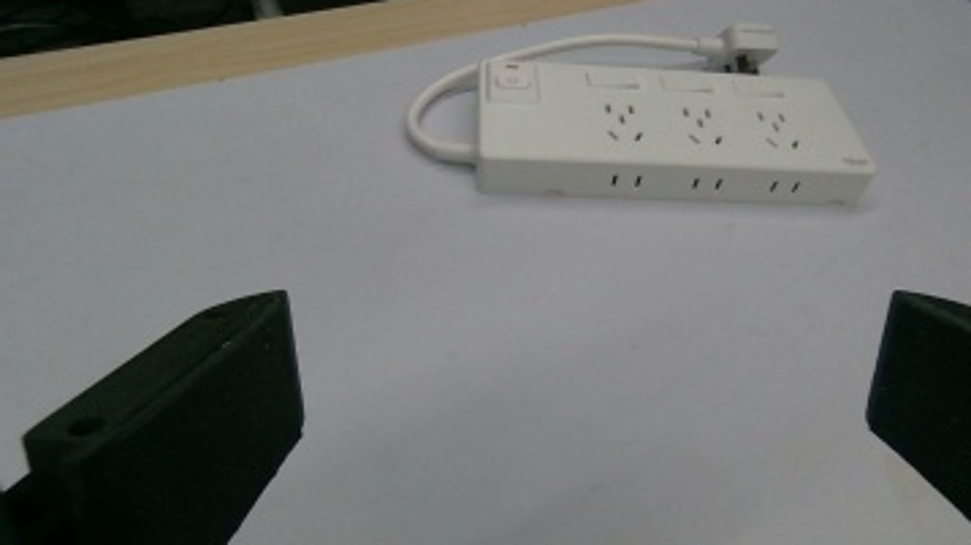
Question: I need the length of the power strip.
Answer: 20.9 centimeters

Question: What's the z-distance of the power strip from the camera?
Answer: 31.1 centimeters

